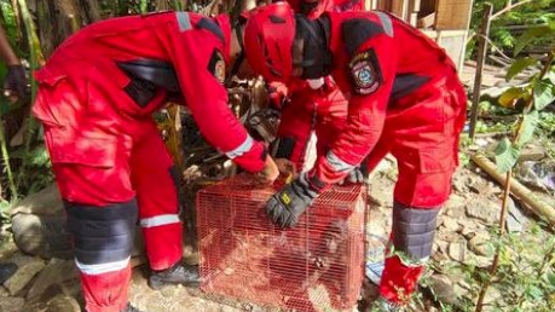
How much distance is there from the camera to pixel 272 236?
2.22m

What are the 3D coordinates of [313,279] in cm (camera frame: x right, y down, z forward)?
(19, 66, 230)

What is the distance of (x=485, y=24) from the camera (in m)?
4.02

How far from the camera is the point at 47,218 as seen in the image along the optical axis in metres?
2.84

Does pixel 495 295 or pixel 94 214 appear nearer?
pixel 94 214

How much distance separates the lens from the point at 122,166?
6.79ft

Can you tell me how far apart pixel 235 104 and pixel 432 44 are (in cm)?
158

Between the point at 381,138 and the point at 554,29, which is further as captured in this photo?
the point at 381,138

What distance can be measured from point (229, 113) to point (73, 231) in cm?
94

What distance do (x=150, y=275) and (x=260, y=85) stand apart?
1524mm

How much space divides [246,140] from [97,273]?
3.15ft

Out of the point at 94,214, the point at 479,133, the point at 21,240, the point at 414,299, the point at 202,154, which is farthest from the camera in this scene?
the point at 479,133

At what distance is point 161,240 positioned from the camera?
2471 mm

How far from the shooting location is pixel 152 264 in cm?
251

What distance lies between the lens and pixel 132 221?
2.13 m

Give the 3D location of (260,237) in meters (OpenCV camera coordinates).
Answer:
(-0.09, 0.43, 2.28)

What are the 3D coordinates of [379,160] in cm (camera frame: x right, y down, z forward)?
(62, 3, 265)

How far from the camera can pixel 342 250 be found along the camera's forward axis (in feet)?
7.01

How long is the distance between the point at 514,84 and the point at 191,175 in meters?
4.76

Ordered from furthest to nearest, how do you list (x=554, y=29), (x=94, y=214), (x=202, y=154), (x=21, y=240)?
(x=202, y=154) > (x=21, y=240) > (x=94, y=214) > (x=554, y=29)

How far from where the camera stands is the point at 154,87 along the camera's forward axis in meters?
2.04

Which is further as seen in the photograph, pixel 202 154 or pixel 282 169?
pixel 202 154

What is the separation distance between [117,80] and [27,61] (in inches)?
78.3
